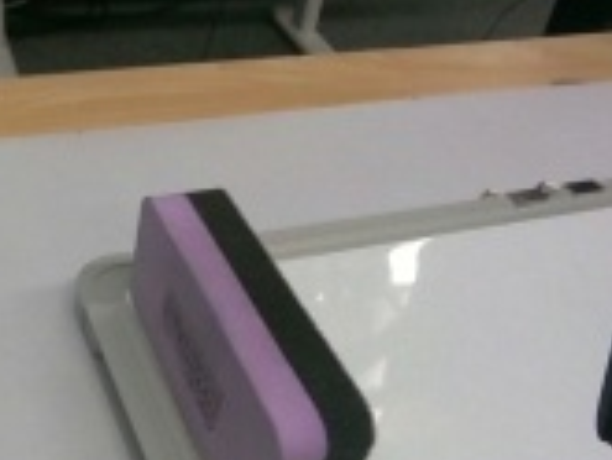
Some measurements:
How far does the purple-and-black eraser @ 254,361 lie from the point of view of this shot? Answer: 0.215 m
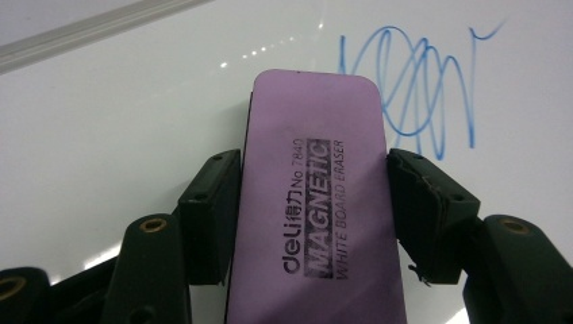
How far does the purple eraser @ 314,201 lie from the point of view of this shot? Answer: 0.084 m
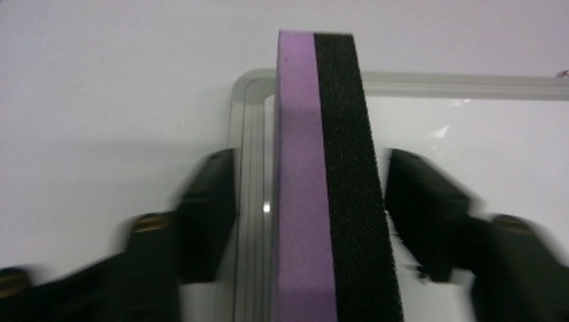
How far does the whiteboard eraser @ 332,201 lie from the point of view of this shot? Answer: 0.077 m
